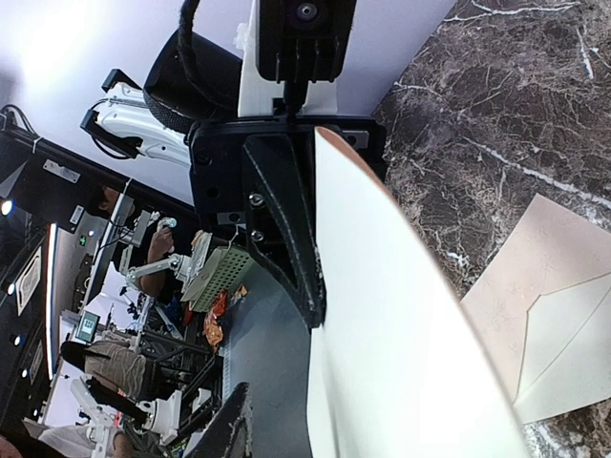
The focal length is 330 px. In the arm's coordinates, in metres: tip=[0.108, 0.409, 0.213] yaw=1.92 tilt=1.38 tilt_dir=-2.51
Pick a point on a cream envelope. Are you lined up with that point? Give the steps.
Cream envelope: pixel (546, 283)
Going straight down, the gripper lands at: (525, 410)
Gap right in the picture ≈ 0.052 m
Gap up in the picture ≈ 0.085 m
Picture right, in the arm's axes = (cos(yaw), sin(yaw)) = (cos(1.92), sin(1.92)) = (-0.342, 0.940)
Picture up, in the arm's axes = (-sin(yaw), cos(yaw)) = (-0.940, -0.342)
Move = gap right * picture right + gap up * picture up = 0.052 * (-0.342, 0.940) + 0.085 * (-0.940, -0.342) = (-0.098, 0.020) m
New position = tip + move = (0.108, 0.409) + (-0.098, 0.020) = (0.010, 0.429) m
Length of the move = sqrt((-0.098)^2 + 0.020^2) = 0.100 m
Lined up (within 0.02 m)? 0.100 >= 0.02, so no
